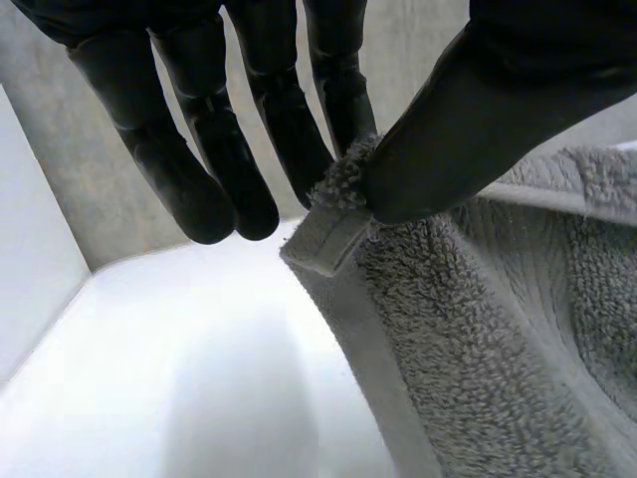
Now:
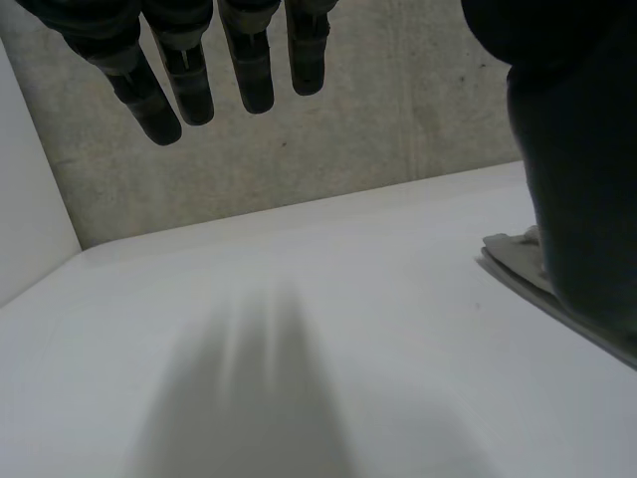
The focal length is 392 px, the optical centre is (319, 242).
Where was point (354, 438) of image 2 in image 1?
out of view
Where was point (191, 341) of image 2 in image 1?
[249, 421]
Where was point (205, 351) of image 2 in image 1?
[267, 436]
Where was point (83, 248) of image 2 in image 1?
[91, 269]
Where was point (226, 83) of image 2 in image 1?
[233, 98]
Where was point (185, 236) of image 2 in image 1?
[199, 260]
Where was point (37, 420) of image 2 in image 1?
out of view
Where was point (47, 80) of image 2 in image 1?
[42, 99]
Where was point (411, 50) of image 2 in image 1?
[422, 60]
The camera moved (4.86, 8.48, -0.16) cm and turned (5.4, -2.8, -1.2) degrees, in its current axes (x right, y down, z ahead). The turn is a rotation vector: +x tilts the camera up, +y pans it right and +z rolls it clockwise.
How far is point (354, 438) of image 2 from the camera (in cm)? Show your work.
Match in image 1: out of view, so can't triangulate
Depth by eye ≈ 16.5 cm
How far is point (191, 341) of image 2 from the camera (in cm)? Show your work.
Match in image 1: (249, 421)
Lens distortion: small
Without the rotation = (249, 421) rotated by (-5.4, 2.8, 1.2) degrees = (261, 465)
Parallax in y = 465 − 341 = 124 px
Pixels from centre = 465 − 242 = 223 px
Depth = (focal length × move down − pixels from centre × move ahead) / parallax = (392 × 8.48 − 223 × (-0.16)) / 124 = (3324.16 − (-35.68)) / 124 = 3359.84 / 124 = 27.1 cm
